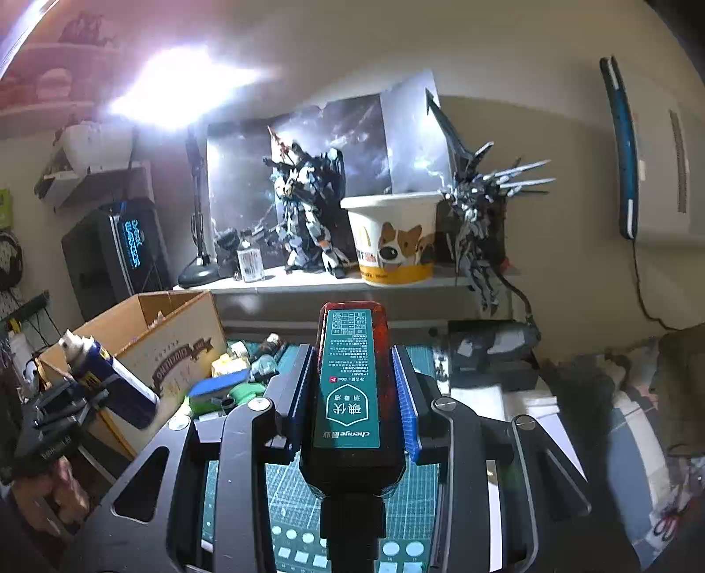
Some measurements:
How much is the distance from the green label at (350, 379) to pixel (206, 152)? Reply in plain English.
Best guess: 0.666 m.
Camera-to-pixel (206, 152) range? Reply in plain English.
Depth: 0.540 m.
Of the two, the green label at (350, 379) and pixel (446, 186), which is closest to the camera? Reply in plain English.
The closer one is the green label at (350, 379).
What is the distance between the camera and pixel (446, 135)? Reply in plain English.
Pixel (446, 135) sits about 0.298 m away.
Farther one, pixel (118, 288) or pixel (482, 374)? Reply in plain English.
Looks like pixel (118, 288).
